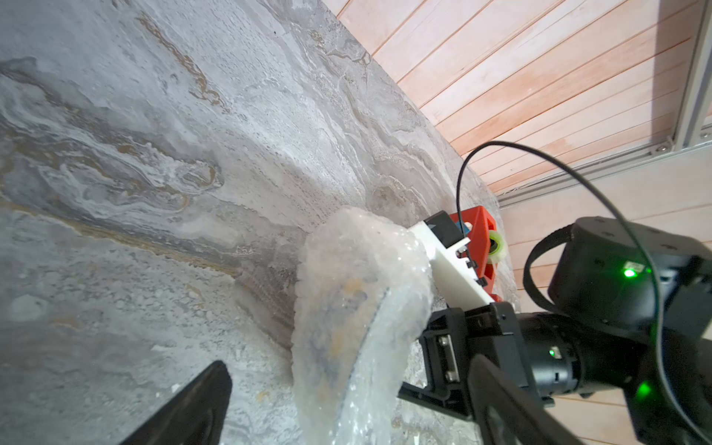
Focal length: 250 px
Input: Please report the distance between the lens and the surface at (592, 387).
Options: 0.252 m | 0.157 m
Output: 0.157 m
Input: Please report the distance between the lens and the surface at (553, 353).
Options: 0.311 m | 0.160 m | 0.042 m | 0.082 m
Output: 0.160 m
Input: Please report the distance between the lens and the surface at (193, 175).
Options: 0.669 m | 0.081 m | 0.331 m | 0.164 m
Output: 0.164 m
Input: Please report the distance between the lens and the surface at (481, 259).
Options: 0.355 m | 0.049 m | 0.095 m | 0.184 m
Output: 0.355 m
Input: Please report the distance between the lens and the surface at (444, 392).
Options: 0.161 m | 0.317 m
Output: 0.161 m
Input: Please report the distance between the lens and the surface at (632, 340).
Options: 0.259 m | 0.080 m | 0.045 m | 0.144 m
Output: 0.144 m
